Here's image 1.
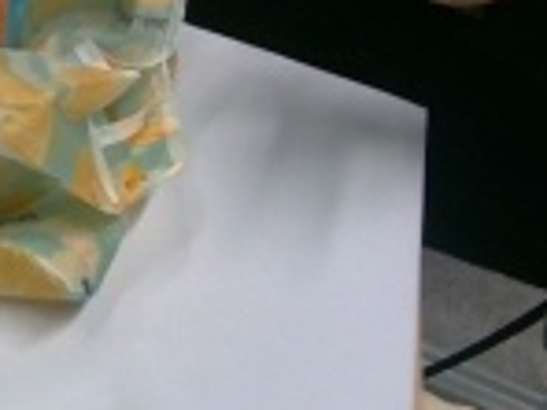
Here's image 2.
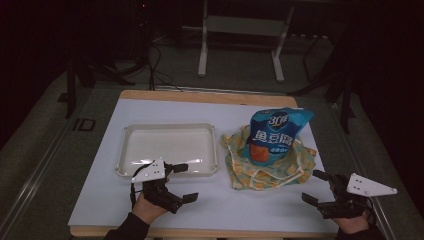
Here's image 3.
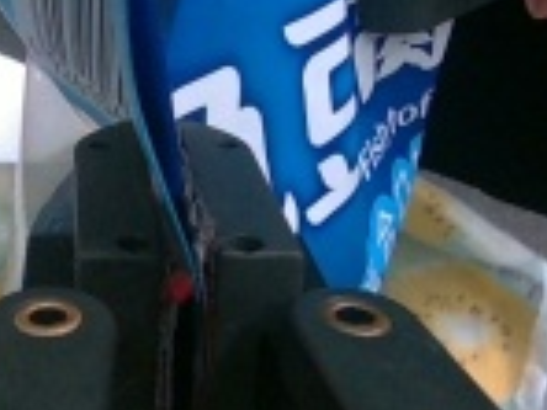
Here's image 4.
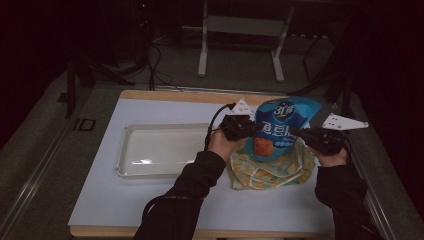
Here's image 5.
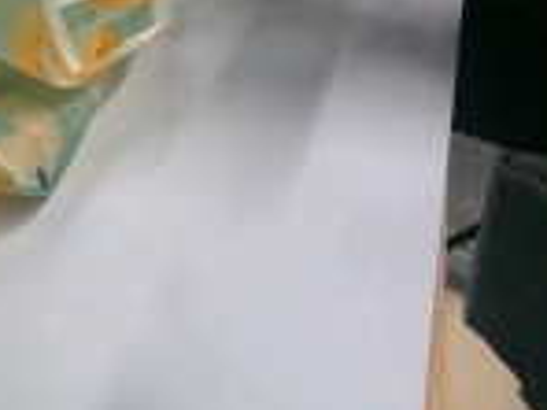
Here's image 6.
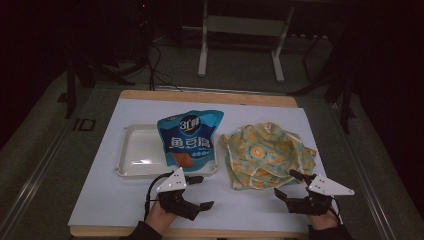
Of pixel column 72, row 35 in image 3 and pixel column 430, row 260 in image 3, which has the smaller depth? Pixel column 72, row 35 in image 3
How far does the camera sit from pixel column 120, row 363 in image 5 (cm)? Approximately 20.0 cm
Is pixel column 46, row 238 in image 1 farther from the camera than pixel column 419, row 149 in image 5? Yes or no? No
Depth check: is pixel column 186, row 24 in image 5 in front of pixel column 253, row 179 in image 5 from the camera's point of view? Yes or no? No
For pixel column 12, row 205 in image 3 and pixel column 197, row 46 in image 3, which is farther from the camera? Pixel column 12, row 205 in image 3
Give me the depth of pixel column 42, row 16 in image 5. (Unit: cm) Approximately 21.2 cm
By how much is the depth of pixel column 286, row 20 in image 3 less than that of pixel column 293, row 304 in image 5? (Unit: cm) 11.4 cm
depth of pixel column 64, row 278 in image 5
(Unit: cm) Approximately 21.3 cm
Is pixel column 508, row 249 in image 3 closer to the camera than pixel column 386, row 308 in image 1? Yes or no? Yes
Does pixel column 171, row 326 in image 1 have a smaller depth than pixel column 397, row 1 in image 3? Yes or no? No
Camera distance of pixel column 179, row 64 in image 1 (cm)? Approximately 49.3 cm
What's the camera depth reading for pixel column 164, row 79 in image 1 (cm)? Approximately 39.4 cm
